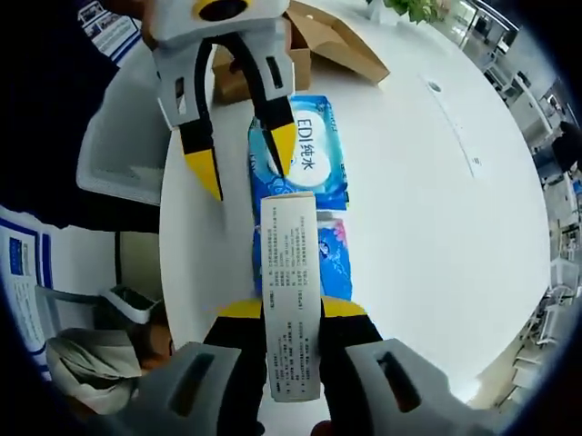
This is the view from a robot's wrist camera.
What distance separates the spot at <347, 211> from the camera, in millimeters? About 237 millimeters.
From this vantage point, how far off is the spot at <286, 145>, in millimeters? It's about 142 millimeters away.
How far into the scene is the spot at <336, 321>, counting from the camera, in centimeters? Close to 7.8 centimeters.
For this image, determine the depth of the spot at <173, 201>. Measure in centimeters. 25.9 centimeters or so.
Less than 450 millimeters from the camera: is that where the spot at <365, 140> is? Yes
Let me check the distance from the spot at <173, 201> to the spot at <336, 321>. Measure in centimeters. About 28.3 centimeters apart.
